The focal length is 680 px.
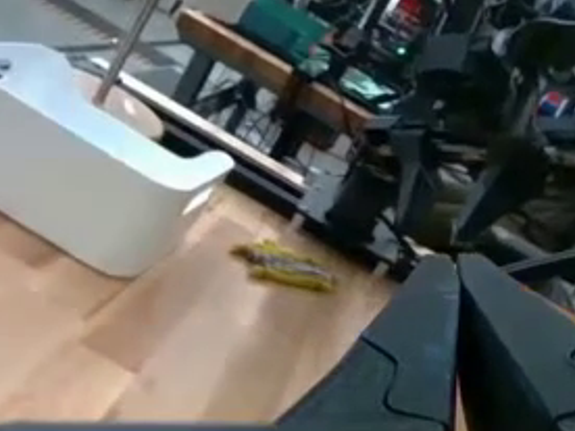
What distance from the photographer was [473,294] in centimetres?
8.6

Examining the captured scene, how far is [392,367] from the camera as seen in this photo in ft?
0.222

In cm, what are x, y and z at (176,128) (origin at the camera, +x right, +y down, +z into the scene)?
(-13.1, -10.7, 84.1)

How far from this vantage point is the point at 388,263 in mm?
759

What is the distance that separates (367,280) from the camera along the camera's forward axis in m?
0.732

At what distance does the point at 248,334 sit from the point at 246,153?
1.255 feet

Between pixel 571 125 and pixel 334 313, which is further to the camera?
pixel 334 313

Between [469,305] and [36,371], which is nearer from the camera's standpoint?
[469,305]

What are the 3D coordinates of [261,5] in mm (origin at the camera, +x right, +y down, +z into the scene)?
(-74, -638, 2046)

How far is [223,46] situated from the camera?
1817mm

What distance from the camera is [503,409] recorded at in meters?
0.074

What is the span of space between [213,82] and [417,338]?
1.969 m

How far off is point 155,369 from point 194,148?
391 millimetres

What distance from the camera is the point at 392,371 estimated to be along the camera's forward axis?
0.067 m

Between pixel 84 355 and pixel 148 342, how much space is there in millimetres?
48

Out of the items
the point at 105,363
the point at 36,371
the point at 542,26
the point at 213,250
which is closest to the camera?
the point at 36,371

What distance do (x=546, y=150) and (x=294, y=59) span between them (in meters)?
1.547

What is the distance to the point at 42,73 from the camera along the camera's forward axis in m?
0.587

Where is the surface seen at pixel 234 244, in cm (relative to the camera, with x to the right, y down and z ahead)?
(-4.7, 2.6, 65.1)

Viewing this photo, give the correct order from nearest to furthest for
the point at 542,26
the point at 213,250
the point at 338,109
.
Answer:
the point at 542,26, the point at 213,250, the point at 338,109

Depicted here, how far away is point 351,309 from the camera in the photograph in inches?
25.43

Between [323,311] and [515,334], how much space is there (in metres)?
0.545

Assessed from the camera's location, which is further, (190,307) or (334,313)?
(334,313)
